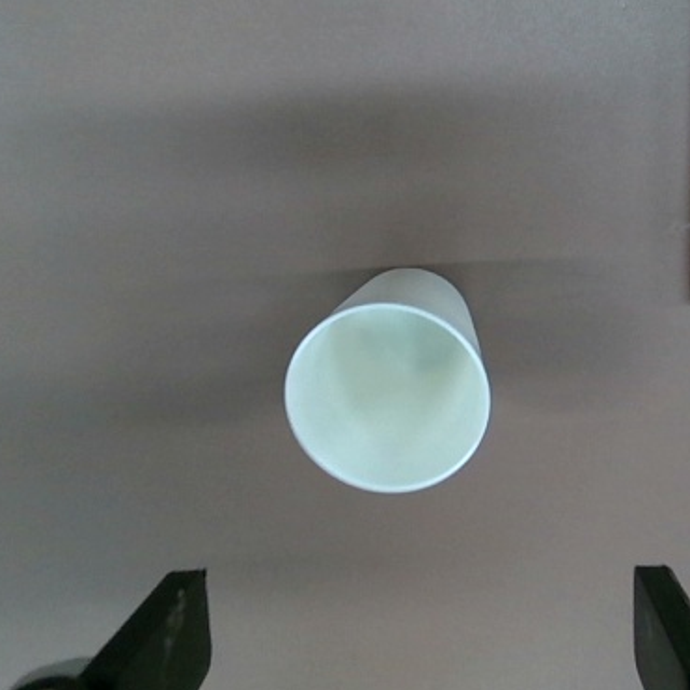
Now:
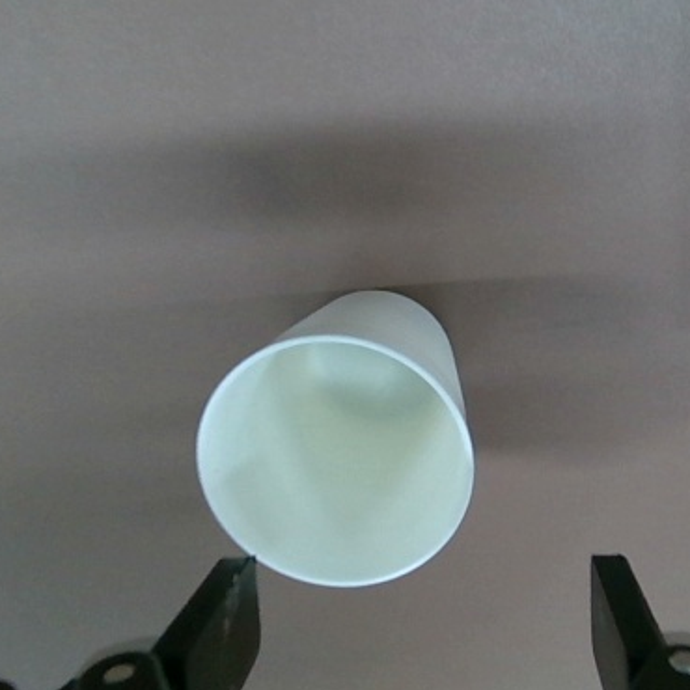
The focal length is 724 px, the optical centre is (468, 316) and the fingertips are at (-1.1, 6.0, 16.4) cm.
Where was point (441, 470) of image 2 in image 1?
[466, 406]
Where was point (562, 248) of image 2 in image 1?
[559, 236]
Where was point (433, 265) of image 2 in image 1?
[455, 246]
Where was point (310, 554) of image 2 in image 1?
[364, 470]
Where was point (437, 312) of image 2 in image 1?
[459, 286]
